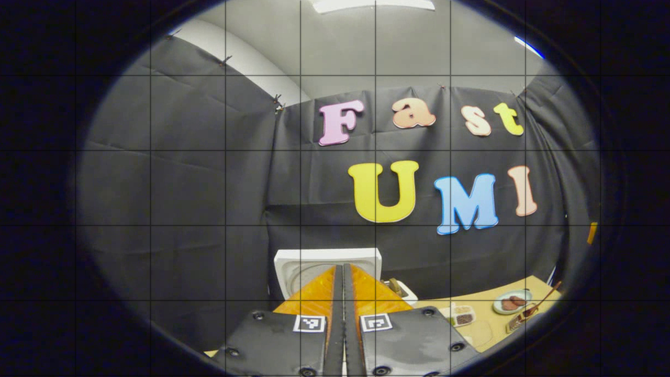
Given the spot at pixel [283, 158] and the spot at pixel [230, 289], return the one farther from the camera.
The spot at pixel [283, 158] is the more distant one.
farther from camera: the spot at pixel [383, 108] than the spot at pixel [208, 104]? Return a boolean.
True
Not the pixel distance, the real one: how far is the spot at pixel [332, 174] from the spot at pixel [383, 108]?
About 57.7 cm.
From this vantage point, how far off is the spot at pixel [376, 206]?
Around 85.9 cm.
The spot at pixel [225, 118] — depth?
It's about 76.6 cm away.
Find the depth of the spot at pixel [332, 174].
Estimated at 97.3 cm.
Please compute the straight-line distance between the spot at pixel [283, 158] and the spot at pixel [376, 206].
It comes to 68.7 cm.
